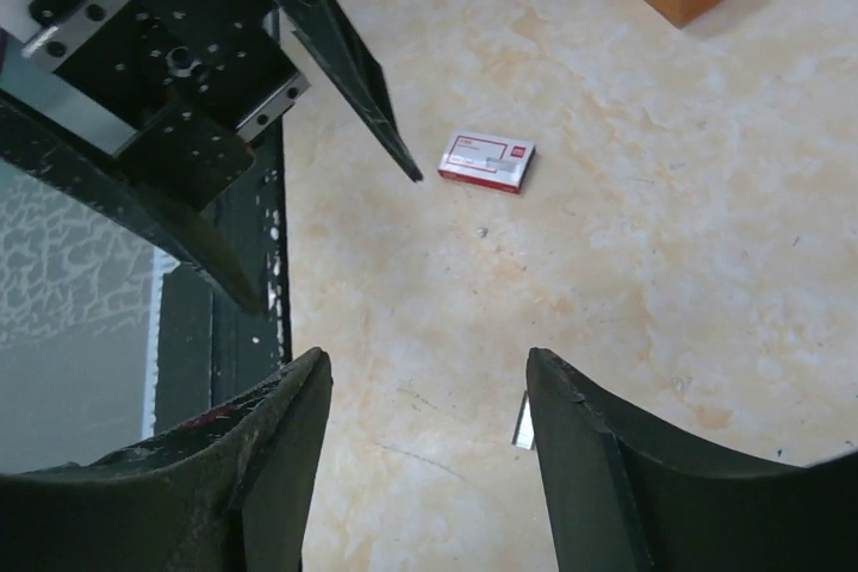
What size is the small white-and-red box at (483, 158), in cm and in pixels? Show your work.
True size ≈ 6.9 cm
Opposite edges: (444, 150), (527, 168)
Size in pixels = √((527 − 444)² + (168 − 150)²) = 85 px
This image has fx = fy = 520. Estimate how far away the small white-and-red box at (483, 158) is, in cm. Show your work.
Depth = focal length × true size ÷ size in pixels = 520 × 6.9 ÷ 85 = 42.2 cm
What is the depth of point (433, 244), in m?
0.40
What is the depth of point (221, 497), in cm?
7.4
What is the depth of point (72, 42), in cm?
19.0
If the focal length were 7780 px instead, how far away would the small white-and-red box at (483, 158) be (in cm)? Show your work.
Depth = focal length × true size ÷ size in pixels = 7780 × 6.9 ÷ 85 = 631.6 cm
